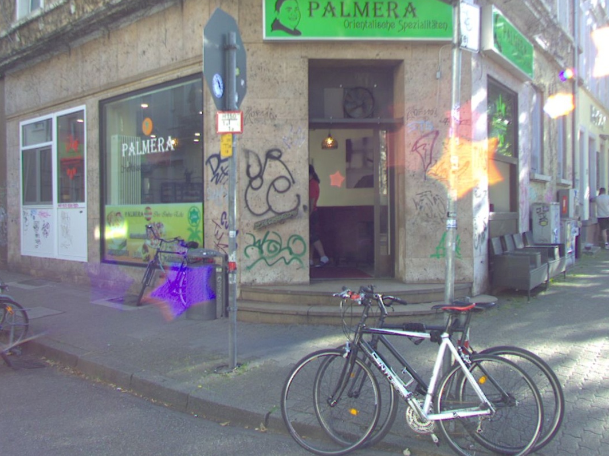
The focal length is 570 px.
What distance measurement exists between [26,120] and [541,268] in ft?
32.7

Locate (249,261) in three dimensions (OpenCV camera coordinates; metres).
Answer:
(-0.72, 0.42, 7.35)

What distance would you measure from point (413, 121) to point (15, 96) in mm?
8794

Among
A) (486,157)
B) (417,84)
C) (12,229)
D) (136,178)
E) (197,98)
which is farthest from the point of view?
(12,229)

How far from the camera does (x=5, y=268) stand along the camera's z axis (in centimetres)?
1242

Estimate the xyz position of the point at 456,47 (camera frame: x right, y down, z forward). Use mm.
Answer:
(996, -1166, 3841)

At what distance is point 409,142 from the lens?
7.65m

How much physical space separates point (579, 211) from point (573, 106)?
3.16 metres

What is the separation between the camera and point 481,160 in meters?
8.00

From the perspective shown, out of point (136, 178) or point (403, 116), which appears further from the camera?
point (136, 178)

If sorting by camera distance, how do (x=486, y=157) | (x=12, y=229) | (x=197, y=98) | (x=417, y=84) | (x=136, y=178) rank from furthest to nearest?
(x=12, y=229) > (x=136, y=178) > (x=197, y=98) > (x=486, y=157) > (x=417, y=84)

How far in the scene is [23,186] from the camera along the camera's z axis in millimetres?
11659

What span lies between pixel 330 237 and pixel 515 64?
403cm

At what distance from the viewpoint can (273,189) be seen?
7.36 meters

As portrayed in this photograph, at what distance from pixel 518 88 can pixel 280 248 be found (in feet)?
16.9

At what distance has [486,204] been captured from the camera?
8147mm

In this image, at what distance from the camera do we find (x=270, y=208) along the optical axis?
7.38m

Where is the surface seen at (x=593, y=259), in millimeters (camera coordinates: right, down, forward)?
(6998, 728, 14651)

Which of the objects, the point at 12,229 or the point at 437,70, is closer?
the point at 437,70

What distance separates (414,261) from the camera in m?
7.65

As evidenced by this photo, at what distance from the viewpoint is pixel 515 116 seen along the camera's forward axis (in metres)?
9.86

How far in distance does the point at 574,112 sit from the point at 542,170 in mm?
3741

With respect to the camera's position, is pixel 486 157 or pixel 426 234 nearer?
pixel 426 234
